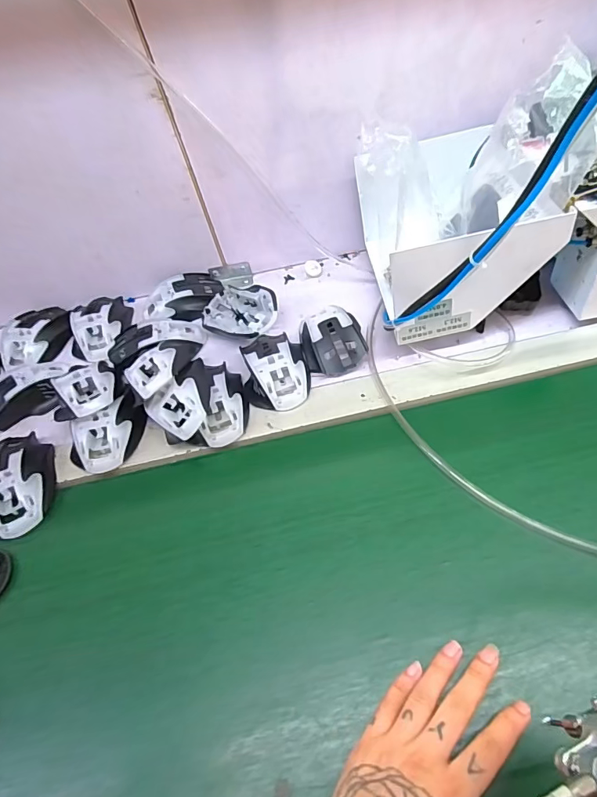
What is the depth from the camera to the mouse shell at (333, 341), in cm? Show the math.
Edges: (320, 312), (345, 374)
Real size across the line of sight: about 7.9 cm
Size in pixels = sqrt((345 - 320)^2 + (374 - 312)^2) = 67 px
Focal length: about 440 px
Depth = focal length * real size / size in pixels = 440 * 7.9 / 67 = 51.9 cm
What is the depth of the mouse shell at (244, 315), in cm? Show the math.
Edges: (203, 311), (278, 311)
Real size across the line of sight: about 9.5 cm
Size in pixels = 278 - 203 = 75 px
Depth = focal length * real size / size in pixels = 440 * 9.5 / 75 = 55.7 cm
